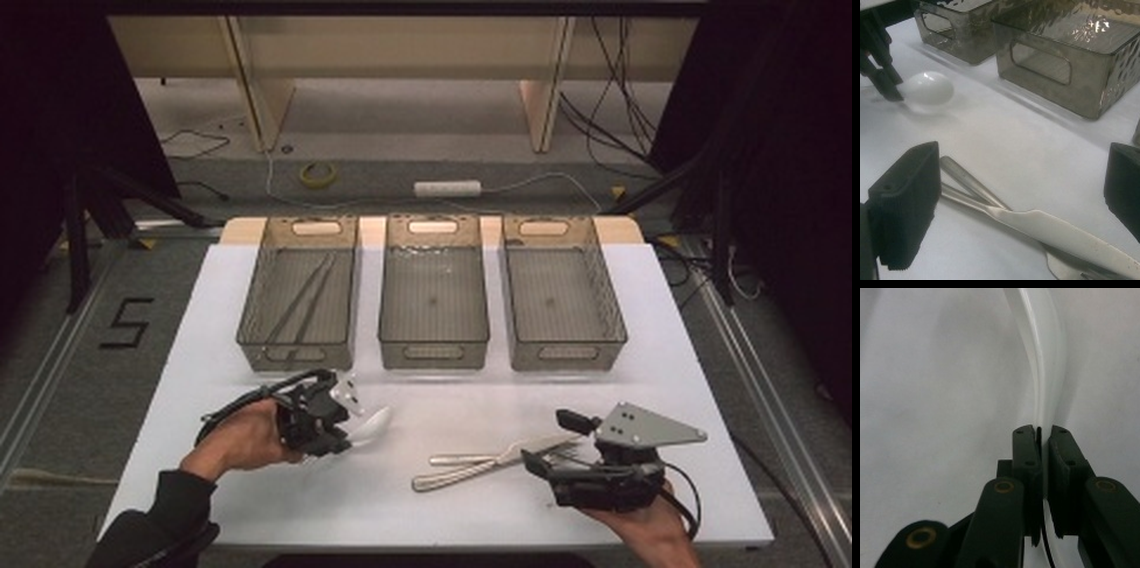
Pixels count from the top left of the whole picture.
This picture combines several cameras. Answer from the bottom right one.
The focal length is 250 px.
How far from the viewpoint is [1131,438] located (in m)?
0.115

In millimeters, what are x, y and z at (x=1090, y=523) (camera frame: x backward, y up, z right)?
(-65, -25, 24)

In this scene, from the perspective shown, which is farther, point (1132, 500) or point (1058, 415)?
point (1058, 415)

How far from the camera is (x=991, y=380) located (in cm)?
12.2

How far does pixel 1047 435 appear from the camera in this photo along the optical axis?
0.307 feet

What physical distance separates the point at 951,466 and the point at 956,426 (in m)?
0.019

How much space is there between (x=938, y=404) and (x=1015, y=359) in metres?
0.042

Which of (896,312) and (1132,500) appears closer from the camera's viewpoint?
(1132,500)

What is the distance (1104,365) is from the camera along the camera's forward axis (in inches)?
4.64

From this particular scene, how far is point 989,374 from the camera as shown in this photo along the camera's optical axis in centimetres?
12.2

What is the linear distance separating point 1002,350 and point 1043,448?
2.21 inches

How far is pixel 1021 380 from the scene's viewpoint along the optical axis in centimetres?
12.0

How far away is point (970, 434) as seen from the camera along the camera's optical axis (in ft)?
0.398

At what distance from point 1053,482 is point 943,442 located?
0.196 feet

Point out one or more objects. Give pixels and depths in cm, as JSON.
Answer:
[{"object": "handle", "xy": [1041, 376], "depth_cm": 9.6}]

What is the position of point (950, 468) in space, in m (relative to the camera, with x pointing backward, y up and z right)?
(-0.121, -0.019, -0.023)

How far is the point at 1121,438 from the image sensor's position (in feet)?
0.379
